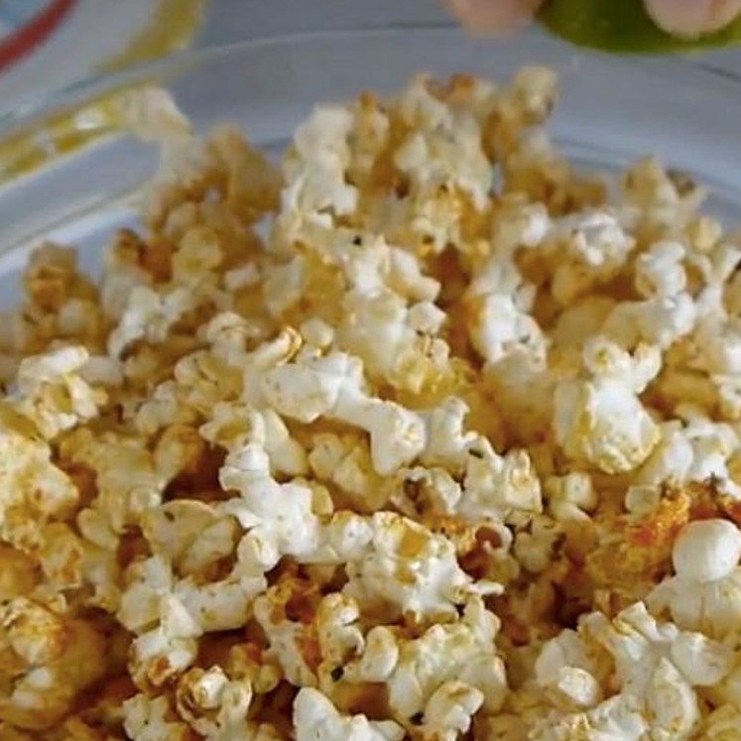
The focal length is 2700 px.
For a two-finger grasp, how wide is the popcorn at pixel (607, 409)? 0.6 inches
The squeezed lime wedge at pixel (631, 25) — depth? 15.8 inches
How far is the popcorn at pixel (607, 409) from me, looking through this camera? 15.7 inches
